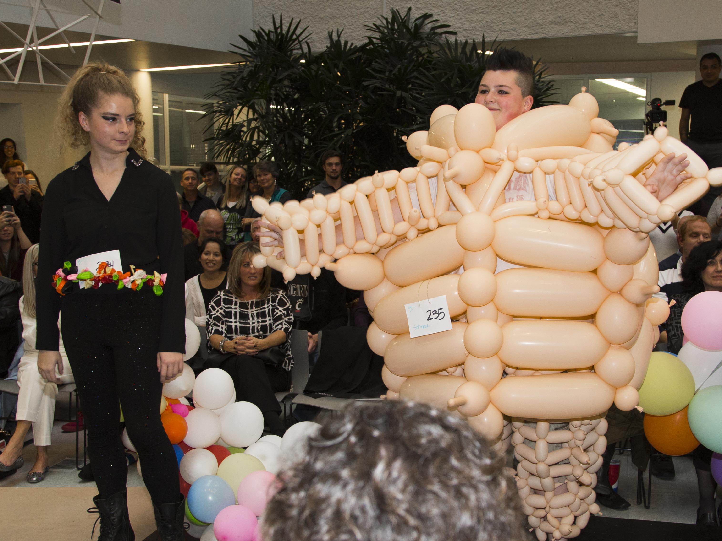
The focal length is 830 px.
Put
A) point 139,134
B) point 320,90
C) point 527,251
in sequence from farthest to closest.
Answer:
point 320,90
point 139,134
point 527,251

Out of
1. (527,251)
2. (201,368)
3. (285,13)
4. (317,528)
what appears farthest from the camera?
(285,13)

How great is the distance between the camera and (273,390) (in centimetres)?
443

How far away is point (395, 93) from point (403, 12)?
2.03 meters

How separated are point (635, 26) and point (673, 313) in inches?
160

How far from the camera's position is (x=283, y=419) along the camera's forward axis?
14.0ft

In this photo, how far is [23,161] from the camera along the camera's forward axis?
871cm

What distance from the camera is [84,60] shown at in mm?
3959

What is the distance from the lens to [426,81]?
603 centimetres

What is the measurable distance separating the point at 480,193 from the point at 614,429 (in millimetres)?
1491

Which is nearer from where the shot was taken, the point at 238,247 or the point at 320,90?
the point at 238,247

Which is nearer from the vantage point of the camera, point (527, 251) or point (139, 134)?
point (527, 251)

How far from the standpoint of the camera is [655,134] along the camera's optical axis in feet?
6.57

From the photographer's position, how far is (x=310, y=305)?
5186 mm

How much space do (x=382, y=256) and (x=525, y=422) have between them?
2.05 ft

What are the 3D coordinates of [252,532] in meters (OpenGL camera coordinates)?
(-0.33, -0.80, -2.53)

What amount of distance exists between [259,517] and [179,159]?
7.76m

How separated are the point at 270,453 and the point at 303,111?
3.94 metres

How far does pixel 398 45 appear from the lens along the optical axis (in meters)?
6.30

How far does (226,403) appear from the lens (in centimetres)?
336

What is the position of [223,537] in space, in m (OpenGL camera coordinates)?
(-0.42, -0.81, -2.54)

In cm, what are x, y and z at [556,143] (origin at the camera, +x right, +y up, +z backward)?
(54, 35, -226)
